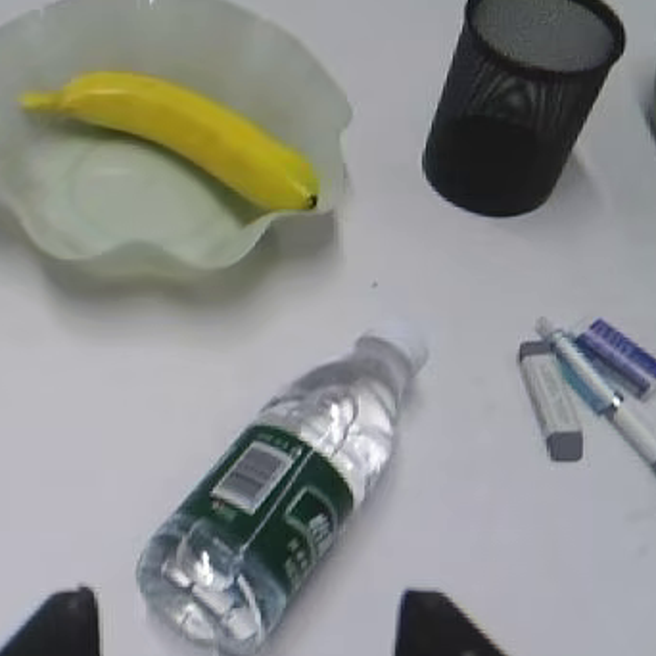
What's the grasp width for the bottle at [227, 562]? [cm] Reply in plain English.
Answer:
The bottle at [227, 562] is roughly 5.4 cm across.
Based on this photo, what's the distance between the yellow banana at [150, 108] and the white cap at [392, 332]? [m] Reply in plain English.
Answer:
The yellow banana at [150, 108] and the white cap at [392, 332] sit about 0.197 m from each other.
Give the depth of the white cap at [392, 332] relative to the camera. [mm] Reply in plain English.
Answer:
Looking through the camera, the white cap at [392, 332] is about 436 mm away.
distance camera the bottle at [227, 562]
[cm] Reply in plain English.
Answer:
From the viewpoint of this photo, the bottle at [227, 562] is 35.1 cm away.
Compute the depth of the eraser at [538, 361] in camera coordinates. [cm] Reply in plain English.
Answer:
Looking through the camera, the eraser at [538, 361] is about 47.5 cm away.
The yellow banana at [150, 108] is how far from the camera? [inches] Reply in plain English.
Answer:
The estimated depth of the yellow banana at [150, 108] from the camera is 20.6 in.
